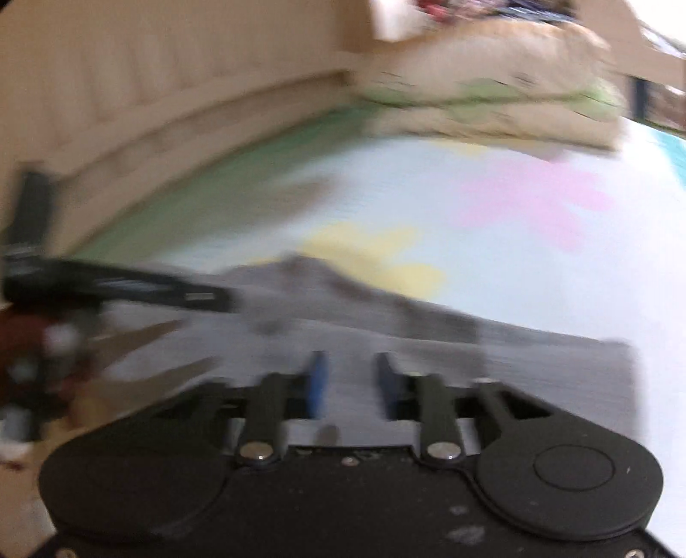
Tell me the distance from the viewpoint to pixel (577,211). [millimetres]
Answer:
roughly 305 mm
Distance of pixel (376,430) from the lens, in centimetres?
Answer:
roughly 15.8 cm
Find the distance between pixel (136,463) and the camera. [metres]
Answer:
roughly 0.045 m
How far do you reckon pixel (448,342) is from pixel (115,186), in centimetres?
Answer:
roughly 75.6 cm
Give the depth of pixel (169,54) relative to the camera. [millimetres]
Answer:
roughly 522 mm
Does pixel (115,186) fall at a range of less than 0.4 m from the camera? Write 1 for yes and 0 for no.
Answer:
0
